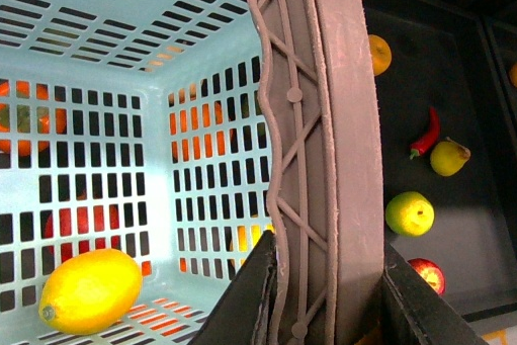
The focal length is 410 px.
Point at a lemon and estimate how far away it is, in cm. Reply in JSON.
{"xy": [93, 288], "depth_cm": 27.5}
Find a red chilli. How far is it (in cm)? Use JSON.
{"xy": [428, 140], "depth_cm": 84.1}
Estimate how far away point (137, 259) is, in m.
0.337
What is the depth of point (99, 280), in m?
0.278
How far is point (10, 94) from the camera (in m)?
0.296
